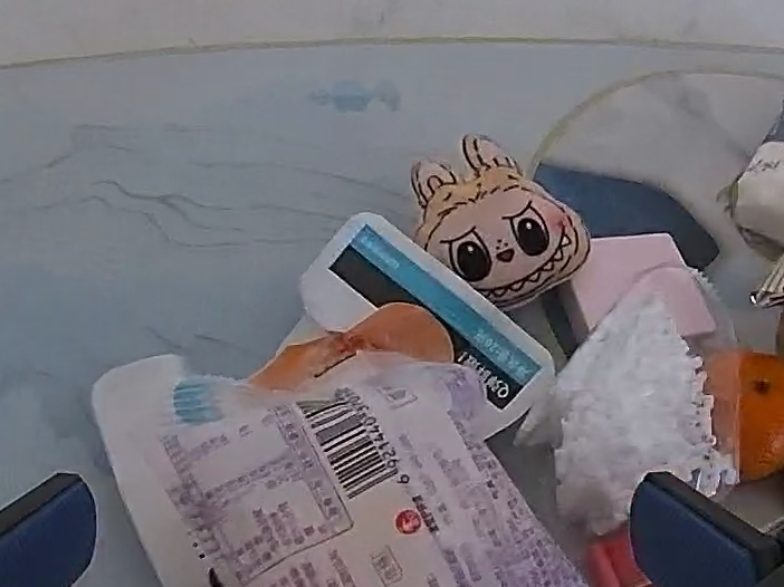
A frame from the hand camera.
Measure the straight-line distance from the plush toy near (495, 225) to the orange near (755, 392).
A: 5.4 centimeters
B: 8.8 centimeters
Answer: B: 8.8 centimeters
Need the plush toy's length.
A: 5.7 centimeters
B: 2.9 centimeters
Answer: A: 5.7 centimeters
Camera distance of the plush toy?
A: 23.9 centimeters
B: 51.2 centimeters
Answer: A: 23.9 centimeters
